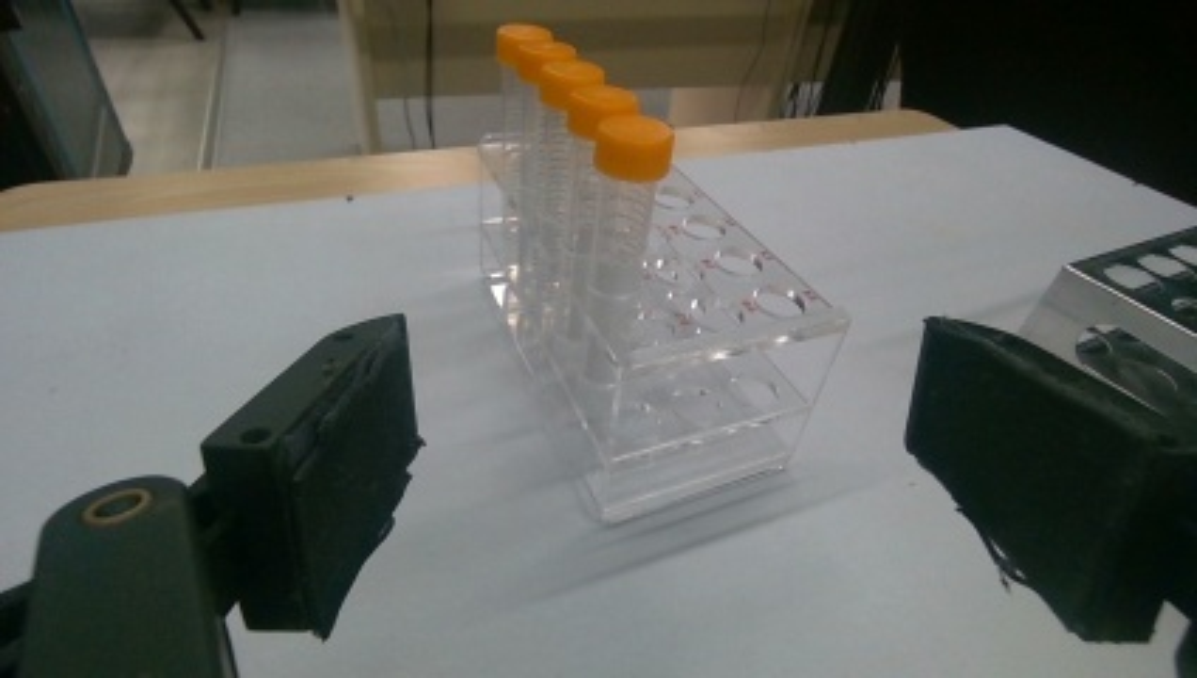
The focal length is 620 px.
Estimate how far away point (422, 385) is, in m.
0.252
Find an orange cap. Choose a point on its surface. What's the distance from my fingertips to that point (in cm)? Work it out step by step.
Where the fingertips would meet: at (651, 349), depth ≈ 11.2 cm
Orange cap: at (633, 139), depth ≈ 15.8 cm
Ahead = object depth - fingertip depth = 15.8 - 11.2 = 4.6 cm
Right of the fingertips ≈ 0.0 cm
Down from the fingertips ≈ -5.3 cm
Straight-line distance = √(ahead² + right² + down²) = √(4.6² + 0.0² + (-5.3)²) = 7.0 cm
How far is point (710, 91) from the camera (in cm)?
200.7
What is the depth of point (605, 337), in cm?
17.6
